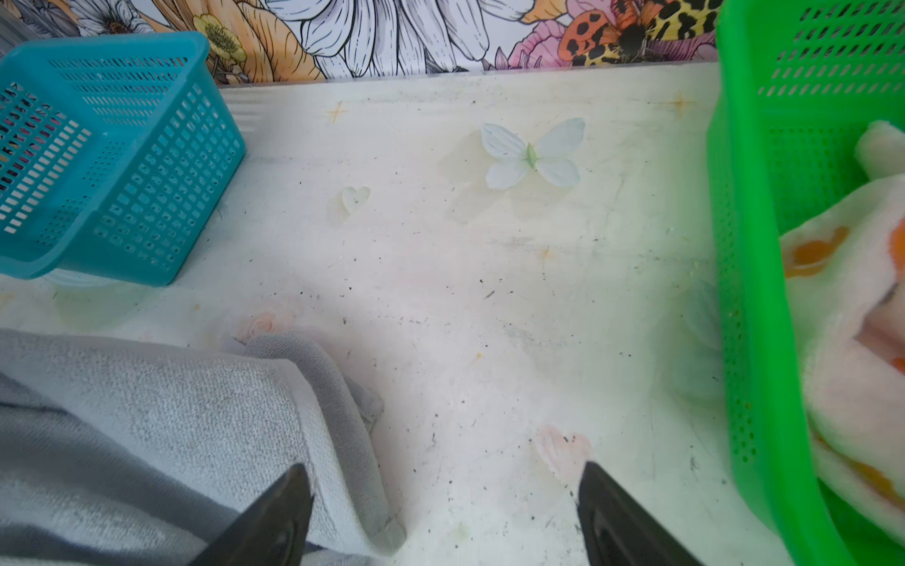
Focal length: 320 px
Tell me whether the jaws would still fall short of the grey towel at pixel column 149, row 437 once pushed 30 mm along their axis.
yep

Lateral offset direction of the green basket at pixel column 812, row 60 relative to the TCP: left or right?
right

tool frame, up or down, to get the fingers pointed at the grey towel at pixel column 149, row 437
down

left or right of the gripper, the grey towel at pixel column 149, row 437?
left

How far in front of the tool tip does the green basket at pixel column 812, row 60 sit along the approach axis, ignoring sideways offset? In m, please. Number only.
0.230

